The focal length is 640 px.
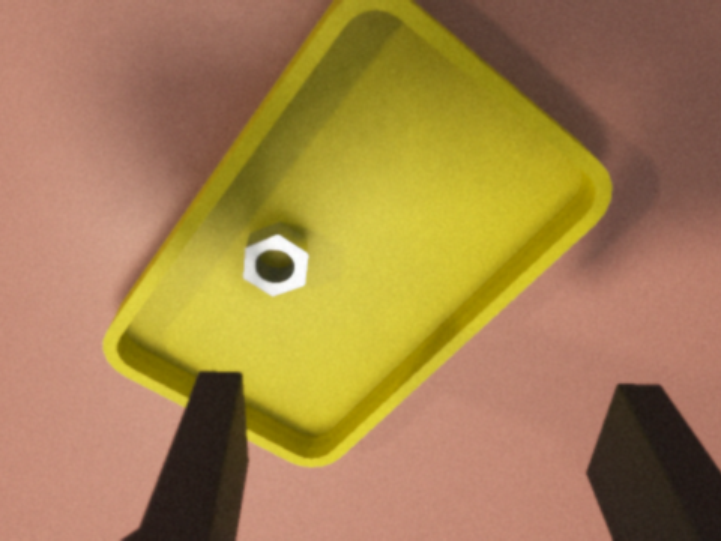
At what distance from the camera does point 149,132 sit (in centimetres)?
12.7

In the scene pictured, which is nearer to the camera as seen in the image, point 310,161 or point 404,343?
point 310,161

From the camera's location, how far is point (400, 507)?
0.622 ft

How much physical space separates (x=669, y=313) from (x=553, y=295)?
29 mm

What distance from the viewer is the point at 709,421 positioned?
17.5cm

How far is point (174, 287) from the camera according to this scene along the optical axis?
5.65 inches

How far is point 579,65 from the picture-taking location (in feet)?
0.408

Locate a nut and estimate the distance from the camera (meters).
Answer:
(271, 274), 0.139 meters

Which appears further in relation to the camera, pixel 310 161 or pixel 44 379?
pixel 44 379

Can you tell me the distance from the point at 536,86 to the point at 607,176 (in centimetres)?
2.2

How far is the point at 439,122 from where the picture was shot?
0.413ft

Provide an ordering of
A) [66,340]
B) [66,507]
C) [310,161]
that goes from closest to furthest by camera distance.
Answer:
[310,161], [66,340], [66,507]

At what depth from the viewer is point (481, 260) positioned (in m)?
0.143

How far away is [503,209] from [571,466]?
0.087 meters

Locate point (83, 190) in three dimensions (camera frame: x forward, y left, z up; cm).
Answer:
(13.3, 5.9, 1.7)

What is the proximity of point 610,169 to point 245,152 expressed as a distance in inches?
2.97

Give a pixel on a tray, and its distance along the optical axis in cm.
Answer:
[377,221], 13.7 cm

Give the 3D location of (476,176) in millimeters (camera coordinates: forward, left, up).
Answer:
(132, -24, 19)

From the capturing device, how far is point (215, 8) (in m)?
0.116
